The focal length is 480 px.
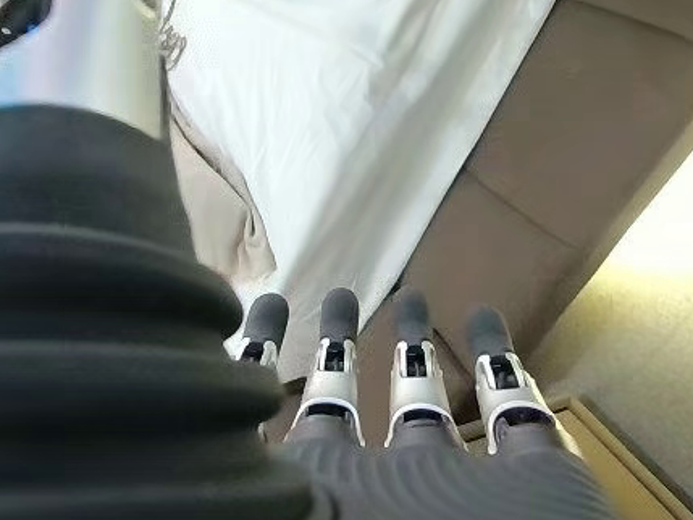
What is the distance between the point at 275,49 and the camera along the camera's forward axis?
24.05 inches

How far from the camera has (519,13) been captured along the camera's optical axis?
50.2cm

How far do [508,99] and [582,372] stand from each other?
38.6 cm

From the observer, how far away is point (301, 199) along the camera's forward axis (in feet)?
1.913

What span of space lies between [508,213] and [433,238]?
0.355ft

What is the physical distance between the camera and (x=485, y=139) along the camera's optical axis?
584 mm

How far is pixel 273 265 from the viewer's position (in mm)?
632

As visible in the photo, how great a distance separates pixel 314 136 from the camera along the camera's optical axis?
561 millimetres

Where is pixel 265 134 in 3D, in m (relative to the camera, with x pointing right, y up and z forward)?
(-0.108, 0.164, 0.629)

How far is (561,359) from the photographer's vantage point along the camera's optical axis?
69.9 centimetres

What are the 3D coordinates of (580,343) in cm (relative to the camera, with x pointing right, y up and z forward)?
(32.3, -11.6, 68.3)

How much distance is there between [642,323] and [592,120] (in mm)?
289

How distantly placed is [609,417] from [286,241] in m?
0.484

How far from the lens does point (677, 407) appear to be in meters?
0.601

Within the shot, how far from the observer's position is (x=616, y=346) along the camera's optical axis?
0.652m

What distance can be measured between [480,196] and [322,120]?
212 mm

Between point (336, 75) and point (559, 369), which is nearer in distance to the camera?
point (336, 75)

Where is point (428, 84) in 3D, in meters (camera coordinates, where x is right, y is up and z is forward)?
(0.087, 0.188, 0.522)

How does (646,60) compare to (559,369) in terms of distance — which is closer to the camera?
(646,60)

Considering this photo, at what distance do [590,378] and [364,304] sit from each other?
0.324m
